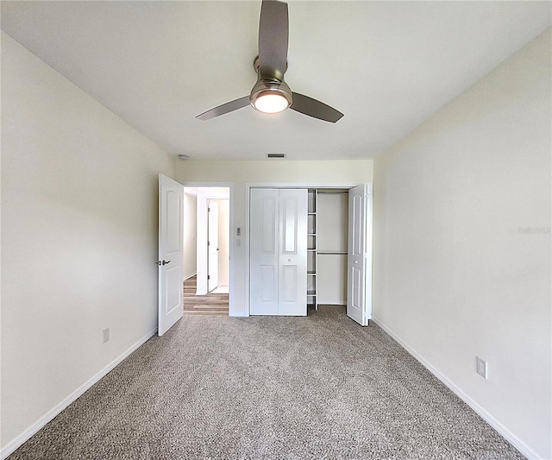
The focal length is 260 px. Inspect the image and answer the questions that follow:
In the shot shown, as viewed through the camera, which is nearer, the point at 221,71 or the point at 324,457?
the point at 324,457

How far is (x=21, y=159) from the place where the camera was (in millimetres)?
1530

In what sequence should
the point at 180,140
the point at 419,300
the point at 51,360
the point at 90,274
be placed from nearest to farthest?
1. the point at 51,360
2. the point at 90,274
3. the point at 419,300
4. the point at 180,140

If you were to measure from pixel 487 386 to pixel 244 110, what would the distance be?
2.73 meters

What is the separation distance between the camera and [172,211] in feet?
11.1

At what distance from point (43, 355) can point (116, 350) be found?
0.85 meters

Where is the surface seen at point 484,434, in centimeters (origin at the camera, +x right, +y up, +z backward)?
(130, -127, -162)

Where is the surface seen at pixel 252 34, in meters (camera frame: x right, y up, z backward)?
(-0.13, 1.05, -1.40)

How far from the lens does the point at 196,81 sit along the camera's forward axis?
185cm

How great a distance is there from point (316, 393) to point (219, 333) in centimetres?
158

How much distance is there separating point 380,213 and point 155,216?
293 cm

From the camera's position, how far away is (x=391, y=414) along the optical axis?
5.93ft

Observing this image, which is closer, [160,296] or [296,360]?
[296,360]

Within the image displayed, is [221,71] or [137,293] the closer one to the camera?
[221,71]

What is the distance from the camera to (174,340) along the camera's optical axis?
3.01 m

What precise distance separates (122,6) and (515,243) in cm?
247

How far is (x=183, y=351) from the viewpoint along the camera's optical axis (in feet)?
8.96

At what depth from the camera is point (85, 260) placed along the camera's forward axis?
80.8 inches

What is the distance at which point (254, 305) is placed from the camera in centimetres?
399

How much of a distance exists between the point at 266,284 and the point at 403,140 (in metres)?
2.64

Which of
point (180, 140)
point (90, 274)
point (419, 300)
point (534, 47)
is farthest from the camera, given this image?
point (180, 140)

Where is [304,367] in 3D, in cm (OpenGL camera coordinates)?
(26, -129, -245)

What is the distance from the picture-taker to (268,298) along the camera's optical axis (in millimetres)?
4000
